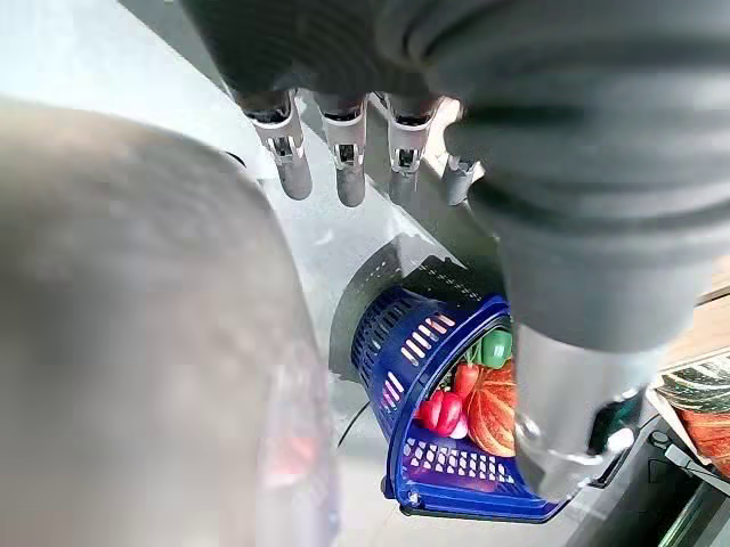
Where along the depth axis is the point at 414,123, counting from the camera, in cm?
17.0 centimeters
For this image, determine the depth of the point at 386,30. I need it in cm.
8.6 centimeters
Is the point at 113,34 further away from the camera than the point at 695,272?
yes
